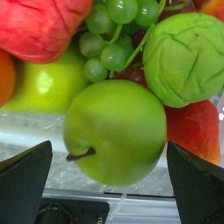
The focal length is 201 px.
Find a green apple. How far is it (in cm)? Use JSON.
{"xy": [116, 132], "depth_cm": 12.5}
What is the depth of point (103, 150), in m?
0.13
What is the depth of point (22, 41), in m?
0.10
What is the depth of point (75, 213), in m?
0.37
